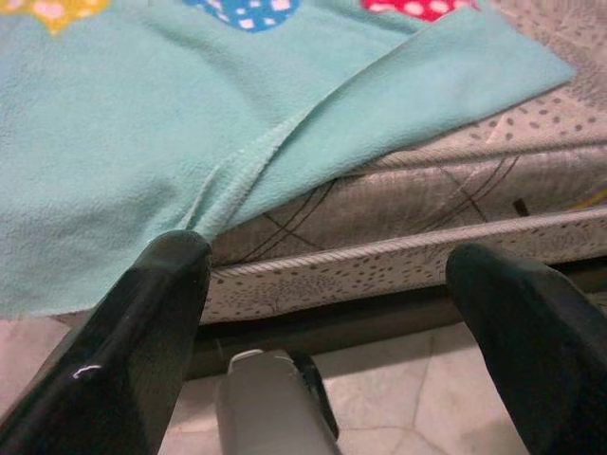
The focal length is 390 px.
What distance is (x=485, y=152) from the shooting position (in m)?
0.274

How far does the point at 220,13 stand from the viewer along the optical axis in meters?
0.313

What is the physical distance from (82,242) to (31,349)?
1.611 feet

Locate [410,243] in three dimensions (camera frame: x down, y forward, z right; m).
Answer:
(0.013, 0.294, 0.079)

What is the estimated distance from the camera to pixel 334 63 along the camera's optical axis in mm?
292

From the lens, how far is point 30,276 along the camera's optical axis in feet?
0.714

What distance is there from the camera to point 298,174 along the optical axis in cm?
23.5

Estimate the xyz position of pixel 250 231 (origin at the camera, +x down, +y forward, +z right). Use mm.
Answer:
(4, 250, -36)

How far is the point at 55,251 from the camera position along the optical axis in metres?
0.216

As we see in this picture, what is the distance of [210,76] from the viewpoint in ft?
0.897

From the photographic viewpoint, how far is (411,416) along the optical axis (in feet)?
1.946

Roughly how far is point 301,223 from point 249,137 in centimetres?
6.5

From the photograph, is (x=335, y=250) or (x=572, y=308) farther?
(x=335, y=250)

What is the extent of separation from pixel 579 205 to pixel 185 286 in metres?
0.343

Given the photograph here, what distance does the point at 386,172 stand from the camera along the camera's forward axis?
260 millimetres

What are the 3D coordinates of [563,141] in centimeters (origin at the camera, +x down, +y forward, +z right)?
(-6.4, 29.0, 19.5)

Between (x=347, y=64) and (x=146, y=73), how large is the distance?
146 millimetres

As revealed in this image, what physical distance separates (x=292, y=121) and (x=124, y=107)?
0.110 meters

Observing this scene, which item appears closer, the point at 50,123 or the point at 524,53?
the point at 50,123

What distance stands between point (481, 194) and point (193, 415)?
0.502 meters

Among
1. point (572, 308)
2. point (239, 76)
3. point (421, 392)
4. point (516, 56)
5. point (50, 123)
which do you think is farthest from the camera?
point (421, 392)

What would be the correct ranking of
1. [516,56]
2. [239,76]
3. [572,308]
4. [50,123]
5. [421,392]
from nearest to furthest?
[572,308] → [50,123] → [239,76] → [516,56] → [421,392]

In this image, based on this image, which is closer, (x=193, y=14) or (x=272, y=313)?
(x=193, y=14)
